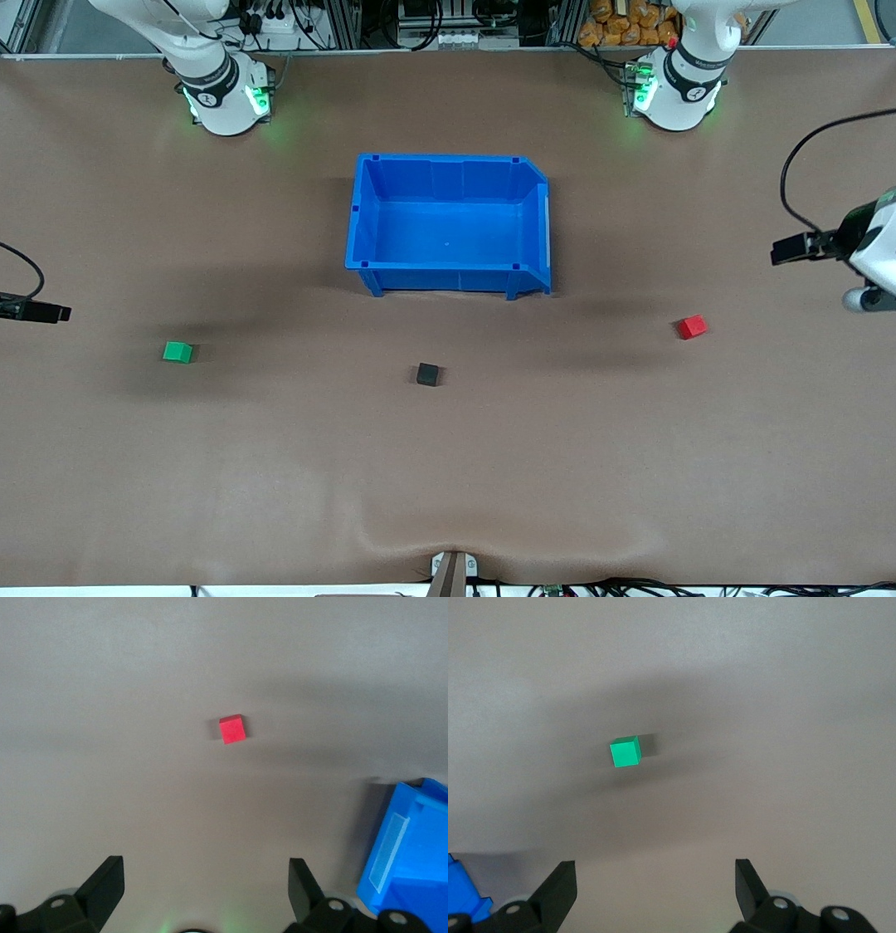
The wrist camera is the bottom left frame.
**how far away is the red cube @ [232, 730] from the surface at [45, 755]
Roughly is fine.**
Around 33 centimetres.

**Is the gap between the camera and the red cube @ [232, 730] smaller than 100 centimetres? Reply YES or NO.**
YES

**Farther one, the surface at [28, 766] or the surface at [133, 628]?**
Probably the surface at [28, 766].

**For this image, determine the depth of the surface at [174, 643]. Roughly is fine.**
41 centimetres from the camera.

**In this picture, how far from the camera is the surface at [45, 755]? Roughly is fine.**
The depth is 48 centimetres.

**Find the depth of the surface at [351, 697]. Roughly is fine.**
Depth: 43 centimetres.

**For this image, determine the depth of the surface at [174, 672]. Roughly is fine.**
The depth is 43 centimetres.

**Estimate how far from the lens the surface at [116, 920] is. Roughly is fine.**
61 centimetres from the camera.

